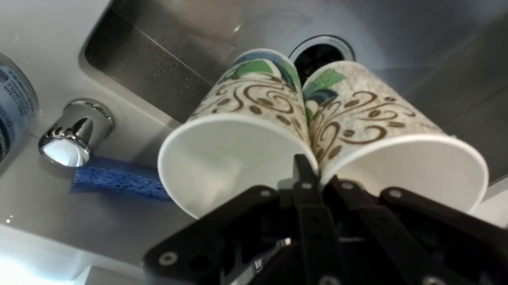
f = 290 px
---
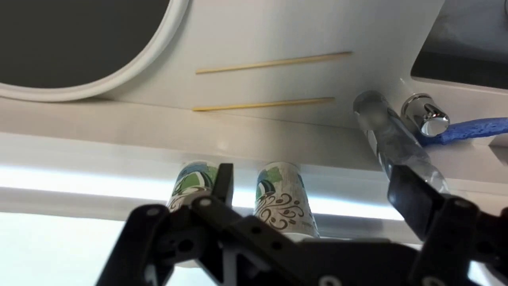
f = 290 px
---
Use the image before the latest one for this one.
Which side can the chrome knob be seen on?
left
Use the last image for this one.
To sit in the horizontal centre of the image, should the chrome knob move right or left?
left
